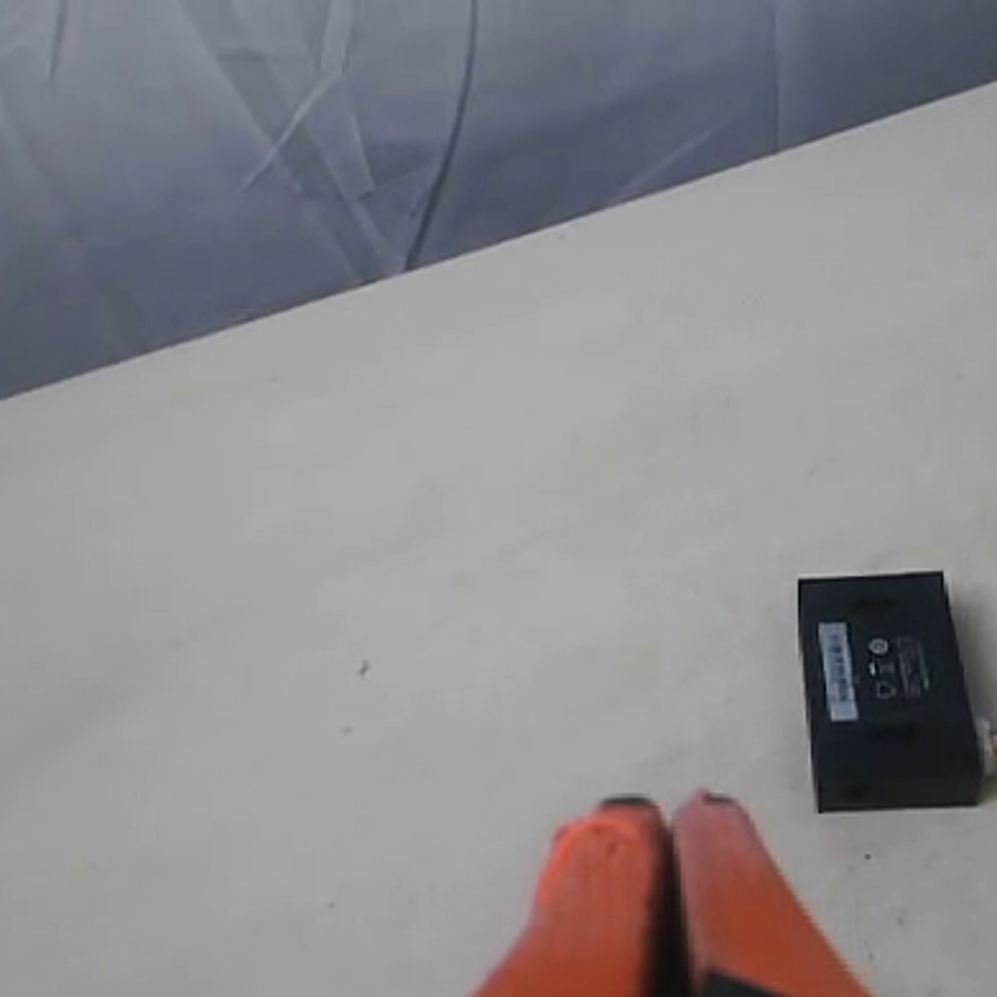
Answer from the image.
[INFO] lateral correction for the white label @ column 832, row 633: Right.
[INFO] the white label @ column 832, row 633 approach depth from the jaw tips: 301 mm.
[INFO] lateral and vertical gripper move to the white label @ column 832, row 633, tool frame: Right by 60 mm, then down by 109 mm.
